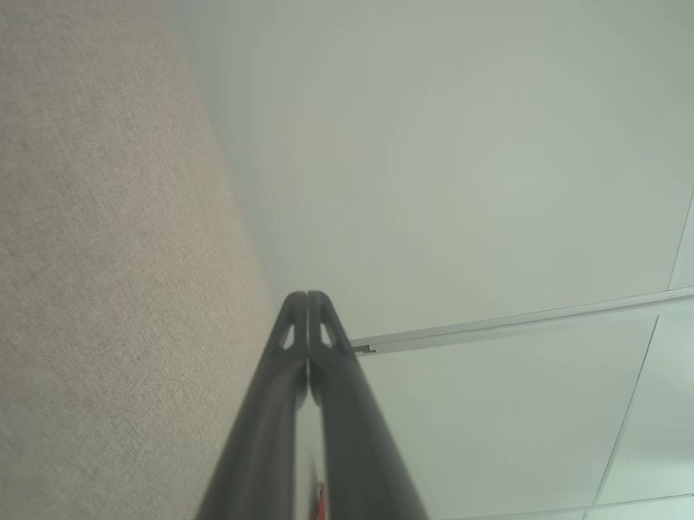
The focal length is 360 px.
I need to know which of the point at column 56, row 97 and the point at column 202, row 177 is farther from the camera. The point at column 202, row 177.
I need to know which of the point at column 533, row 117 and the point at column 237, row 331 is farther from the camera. The point at column 533, row 117.
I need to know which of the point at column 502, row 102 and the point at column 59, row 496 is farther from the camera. The point at column 502, row 102.
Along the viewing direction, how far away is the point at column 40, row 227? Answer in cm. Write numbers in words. Fifteen centimetres.
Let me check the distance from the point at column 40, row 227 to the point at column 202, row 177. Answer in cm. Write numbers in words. Nineteen centimetres.
